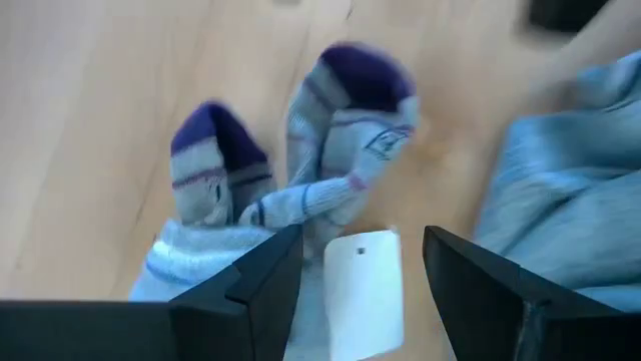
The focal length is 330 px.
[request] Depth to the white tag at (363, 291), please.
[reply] 12.3 centimetres.
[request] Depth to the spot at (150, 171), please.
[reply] 15.7 centimetres.
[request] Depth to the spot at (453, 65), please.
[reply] 14.3 centimetres.
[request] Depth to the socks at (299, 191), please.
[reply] 10.6 centimetres.
